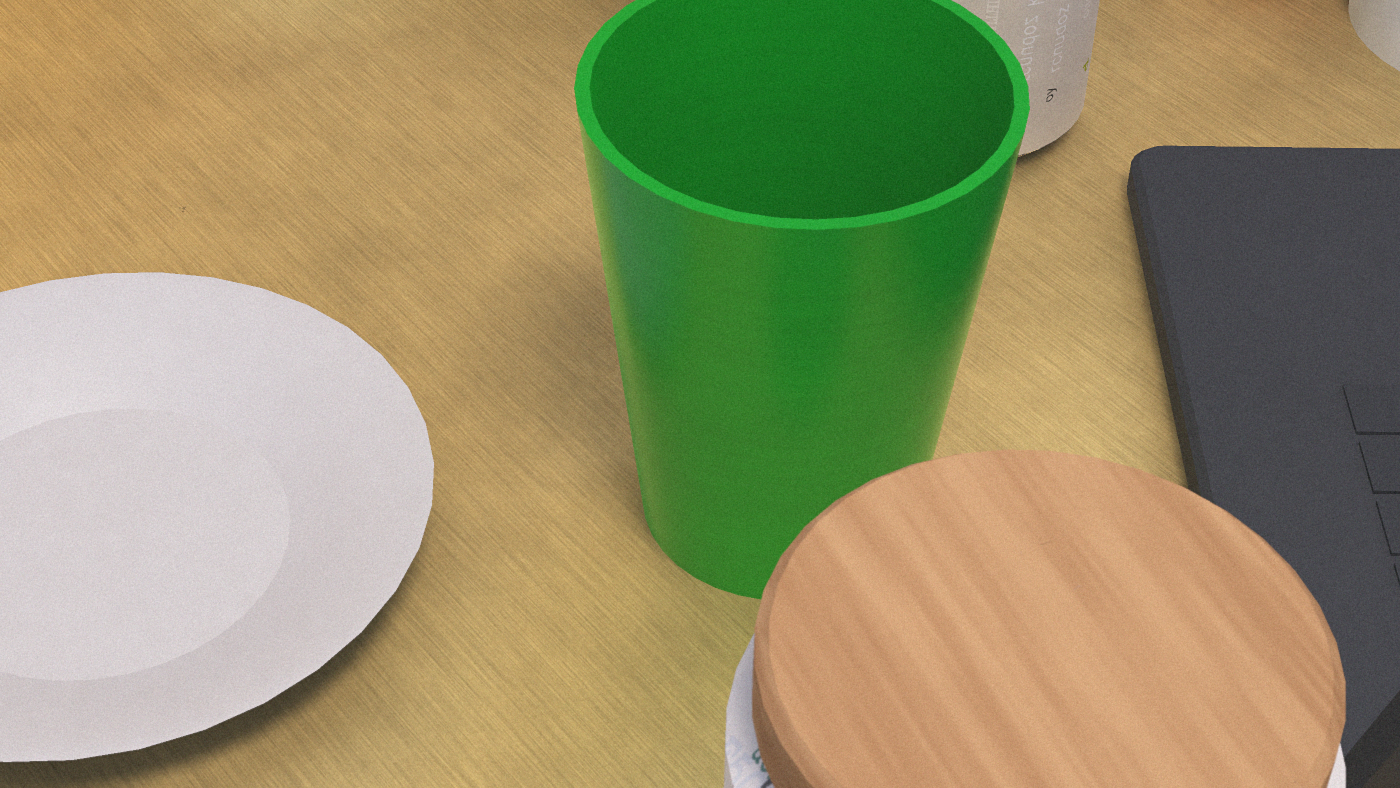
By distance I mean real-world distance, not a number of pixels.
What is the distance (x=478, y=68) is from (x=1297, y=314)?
0.23 metres

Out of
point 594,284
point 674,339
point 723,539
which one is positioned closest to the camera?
point 674,339

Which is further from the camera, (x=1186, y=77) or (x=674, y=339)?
(x=1186, y=77)

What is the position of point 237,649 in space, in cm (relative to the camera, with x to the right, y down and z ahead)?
(-9.6, 5.3, 50.1)

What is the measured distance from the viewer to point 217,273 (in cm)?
60.4

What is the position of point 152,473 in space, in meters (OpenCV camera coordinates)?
(-0.124, 0.018, 0.546)

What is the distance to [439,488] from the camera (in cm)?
55.0

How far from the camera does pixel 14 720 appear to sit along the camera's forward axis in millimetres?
481

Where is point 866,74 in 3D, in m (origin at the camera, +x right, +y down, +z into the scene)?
(0.035, -0.068, 0.512)

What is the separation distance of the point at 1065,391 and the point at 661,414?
12.5 centimetres

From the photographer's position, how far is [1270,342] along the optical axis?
1.881 ft

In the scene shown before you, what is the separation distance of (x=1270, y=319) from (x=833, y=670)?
286 millimetres

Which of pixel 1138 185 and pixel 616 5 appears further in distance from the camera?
pixel 616 5

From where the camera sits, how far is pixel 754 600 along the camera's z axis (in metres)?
0.53

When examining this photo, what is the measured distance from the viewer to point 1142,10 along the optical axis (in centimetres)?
69.7

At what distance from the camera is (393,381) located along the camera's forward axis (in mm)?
549

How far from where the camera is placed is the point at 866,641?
0.33 m

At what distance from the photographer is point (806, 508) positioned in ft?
1.65

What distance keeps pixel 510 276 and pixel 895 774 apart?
1.022ft

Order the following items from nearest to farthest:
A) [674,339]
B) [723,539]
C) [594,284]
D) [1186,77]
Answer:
[674,339], [723,539], [594,284], [1186,77]

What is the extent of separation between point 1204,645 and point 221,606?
25.4 centimetres
